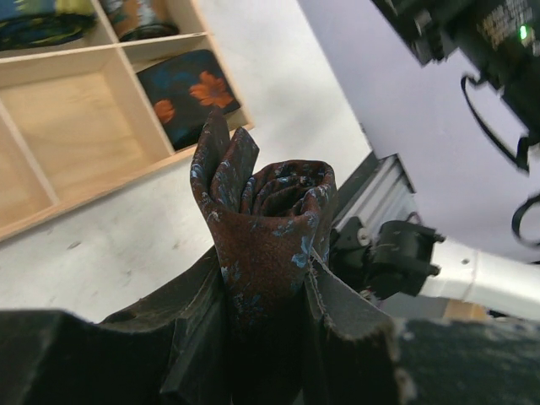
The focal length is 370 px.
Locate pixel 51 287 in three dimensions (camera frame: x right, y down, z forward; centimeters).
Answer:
(-17.8, 6.9, 30.0)

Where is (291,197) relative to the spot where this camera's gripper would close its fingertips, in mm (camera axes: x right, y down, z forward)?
(9, -21, -19)

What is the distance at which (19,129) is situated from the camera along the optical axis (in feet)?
0.994

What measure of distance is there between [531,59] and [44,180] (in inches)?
13.40

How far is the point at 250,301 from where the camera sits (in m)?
0.102

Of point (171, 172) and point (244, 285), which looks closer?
point (244, 285)

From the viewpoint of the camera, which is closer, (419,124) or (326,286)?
(326,286)

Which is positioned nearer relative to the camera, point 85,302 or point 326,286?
point 326,286

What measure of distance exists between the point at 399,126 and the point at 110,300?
1.892ft

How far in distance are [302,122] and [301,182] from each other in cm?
44.4

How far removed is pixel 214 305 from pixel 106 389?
1.83 inches

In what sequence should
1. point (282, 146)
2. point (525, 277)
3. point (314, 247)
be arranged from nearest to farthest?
1. point (314, 247)
2. point (525, 277)
3. point (282, 146)

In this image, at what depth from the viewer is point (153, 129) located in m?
0.342

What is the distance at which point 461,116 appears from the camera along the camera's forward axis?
61.4 centimetres

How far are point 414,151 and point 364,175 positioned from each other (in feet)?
0.421

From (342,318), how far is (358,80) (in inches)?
26.64

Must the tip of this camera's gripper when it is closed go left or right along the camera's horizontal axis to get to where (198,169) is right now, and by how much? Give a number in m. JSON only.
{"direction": "left", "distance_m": 0.020}

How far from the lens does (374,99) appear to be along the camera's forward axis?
2.244ft

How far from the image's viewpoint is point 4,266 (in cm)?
28.2

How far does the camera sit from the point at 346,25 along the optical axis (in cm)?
64.1

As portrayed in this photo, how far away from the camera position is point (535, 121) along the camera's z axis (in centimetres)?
24.0

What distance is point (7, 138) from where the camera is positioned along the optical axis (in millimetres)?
274

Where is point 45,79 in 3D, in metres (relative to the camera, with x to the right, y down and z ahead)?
(-0.196, -0.107, 0.322)

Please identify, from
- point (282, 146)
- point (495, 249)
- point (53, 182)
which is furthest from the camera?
point (495, 249)

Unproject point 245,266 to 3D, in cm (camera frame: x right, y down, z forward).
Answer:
(-0.7, 1.7, 9.8)

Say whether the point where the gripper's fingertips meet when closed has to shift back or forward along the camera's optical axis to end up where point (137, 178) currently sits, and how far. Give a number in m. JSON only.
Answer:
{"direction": "forward", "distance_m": 0.167}

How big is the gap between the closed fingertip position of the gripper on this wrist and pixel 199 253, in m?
0.261
